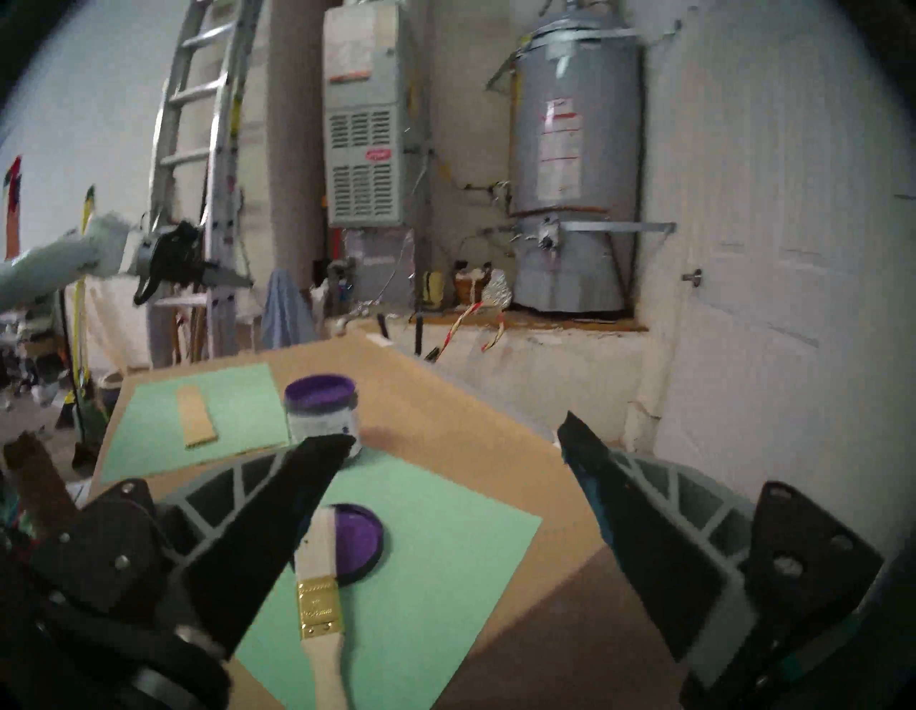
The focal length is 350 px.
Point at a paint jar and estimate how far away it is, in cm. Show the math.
Pixel: (319, 403)
Edge pixels: (287, 419), (356, 414)
Size in the image = sqrt((356 - 287)**2 + (419 - 414)**2) = 69 px
Physical size ~ 6.4 cm
Distance = focal length * physical size / size in the image = 350 * 6.4 / 69 = 32.5 cm
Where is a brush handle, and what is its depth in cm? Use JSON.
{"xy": [322, 649], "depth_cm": 16.4}
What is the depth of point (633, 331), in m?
1.564
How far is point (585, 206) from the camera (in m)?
1.529
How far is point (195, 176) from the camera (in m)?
1.506
